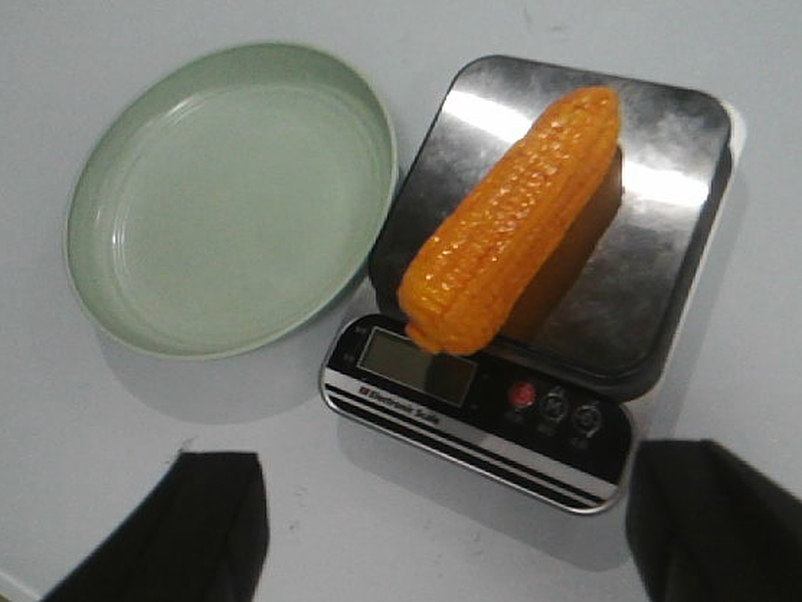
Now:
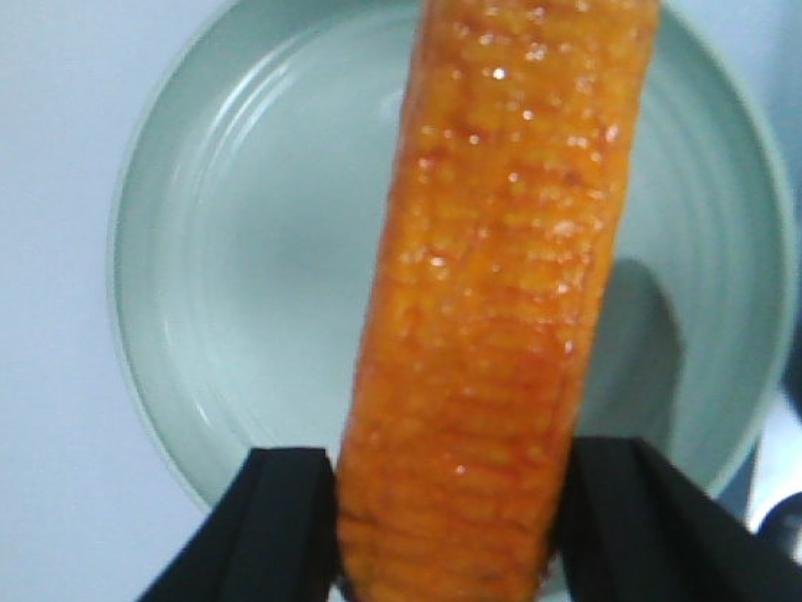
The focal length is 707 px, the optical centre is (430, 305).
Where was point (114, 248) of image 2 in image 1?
[86, 162]
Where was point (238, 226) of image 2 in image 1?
[156, 172]
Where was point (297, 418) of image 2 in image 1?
[148, 271]
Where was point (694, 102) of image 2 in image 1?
[378, 139]
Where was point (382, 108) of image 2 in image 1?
[247, 127]
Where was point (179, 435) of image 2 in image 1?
[81, 260]
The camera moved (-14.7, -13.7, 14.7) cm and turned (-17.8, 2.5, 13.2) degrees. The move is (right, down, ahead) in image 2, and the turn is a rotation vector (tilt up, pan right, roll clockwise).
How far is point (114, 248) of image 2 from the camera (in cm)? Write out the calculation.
Match in image 1: (86, 162)
Lens distortion: small
Corrected for the turn = (86, 162) rotated by (17.8, -2.5, -13.2) degrees = (-45, 7)
Shift in y = 7 - 248 = -241 px
Pixels from centre = 7 - 305 = -298 px
Depth = (focal length · move down - pixels from centre · move ahead) / shift = (707 · (-13.7) - (-298) · 14.7) / (-241) = (-9685.9 - (-4380.6)) / (-241) = -5305.3 / (-241) = 22.0 cm
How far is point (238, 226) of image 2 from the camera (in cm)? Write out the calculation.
Match in image 1: (156, 172)
Lens distortion: small
Corrected for the turn = (156, 172) rotated by (17.8, -2.5, -13.2) degrees = (36, 1)
Shift in y = 1 - 226 = -225 px
Pixels from centre = 1 - 305 = -304 px
Depth = (focal length · move down - pixels from centre · move ahead) / shift = (707 · (-13.7) - (-304) · 14.7) / (-225) = (-9685.9 - (-4468.8)) / (-225) = -5217.1 / (-225) = 23.2 cm
